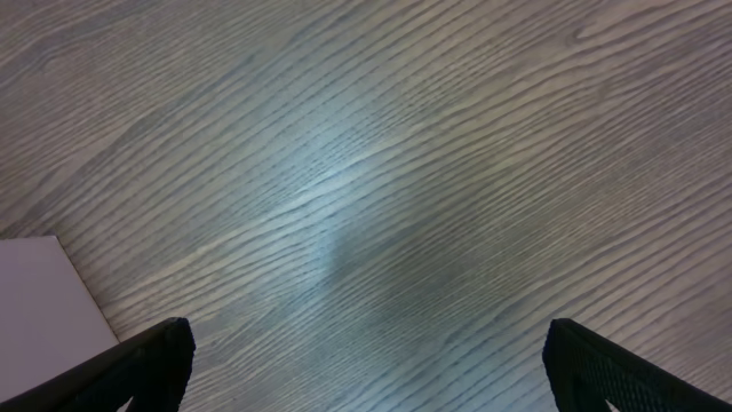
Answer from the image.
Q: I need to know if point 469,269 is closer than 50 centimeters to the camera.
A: yes
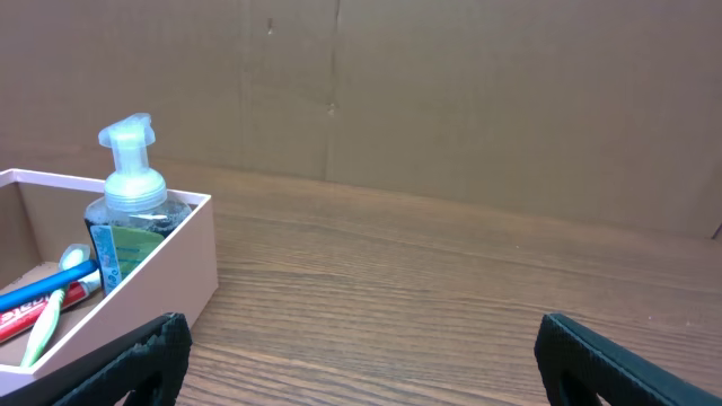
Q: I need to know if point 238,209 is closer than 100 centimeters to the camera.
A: yes
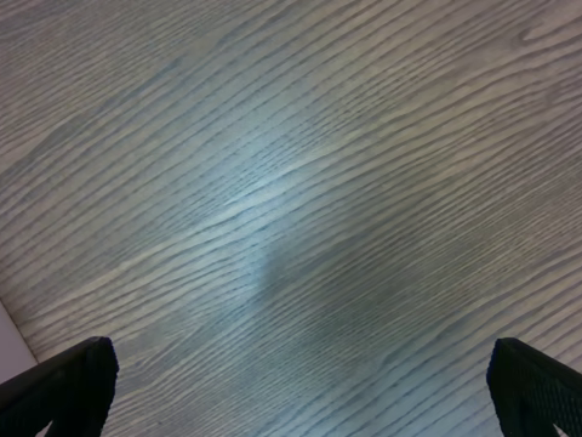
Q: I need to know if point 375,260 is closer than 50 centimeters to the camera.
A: yes
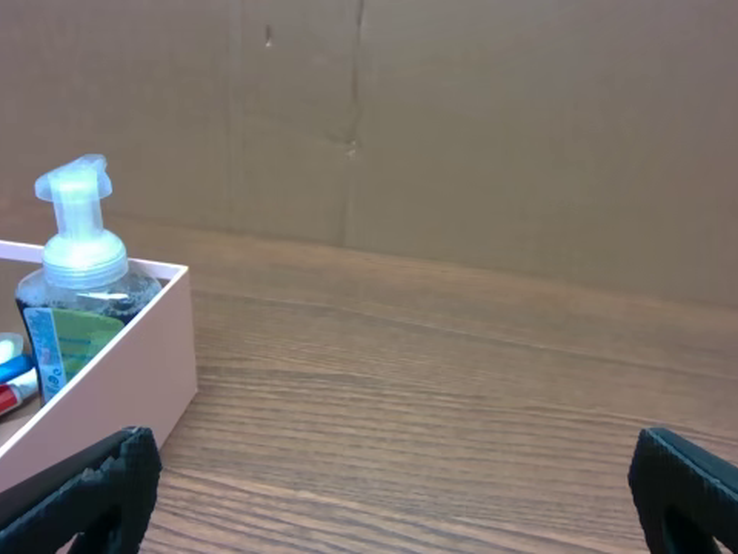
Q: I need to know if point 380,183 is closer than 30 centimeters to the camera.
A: no
